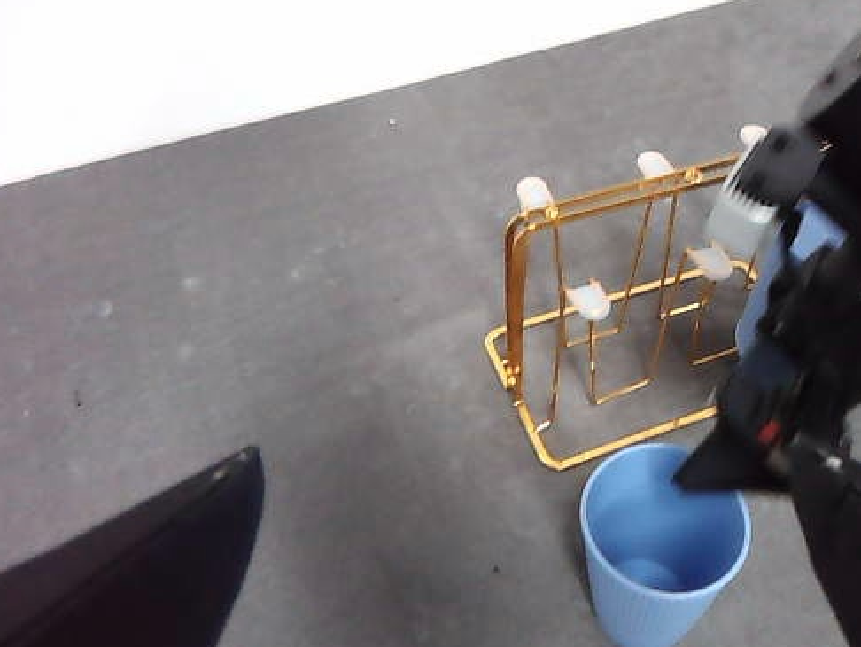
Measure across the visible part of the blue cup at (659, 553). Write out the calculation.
Actual size ≈ 8.0 cm
Endpoints: (583, 490), (714, 598)
Size in pixels = √((714 − 583)² + (598 − 490)²) = 170 px
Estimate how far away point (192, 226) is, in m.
0.702
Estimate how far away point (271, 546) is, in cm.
50.4
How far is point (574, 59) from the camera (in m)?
0.878
